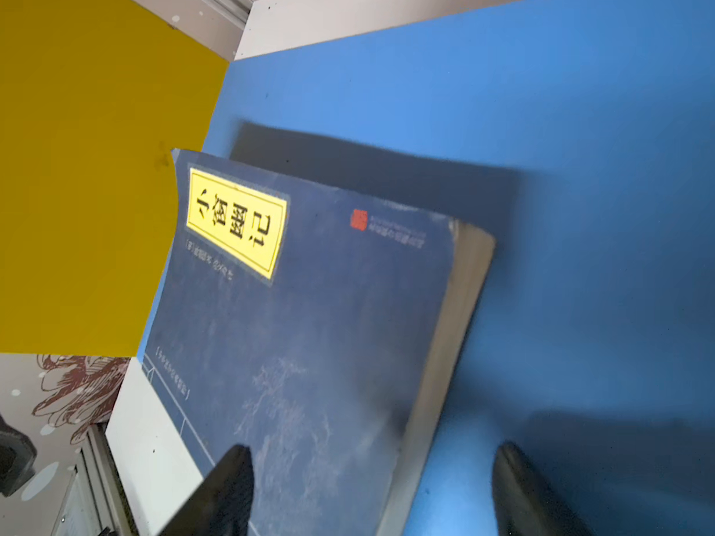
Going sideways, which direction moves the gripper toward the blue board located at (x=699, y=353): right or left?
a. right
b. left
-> a.
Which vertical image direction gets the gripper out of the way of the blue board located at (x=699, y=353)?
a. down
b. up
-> a.
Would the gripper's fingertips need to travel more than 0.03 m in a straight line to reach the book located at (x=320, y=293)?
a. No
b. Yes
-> b.
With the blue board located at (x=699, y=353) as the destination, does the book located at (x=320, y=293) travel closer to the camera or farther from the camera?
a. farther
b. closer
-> b.
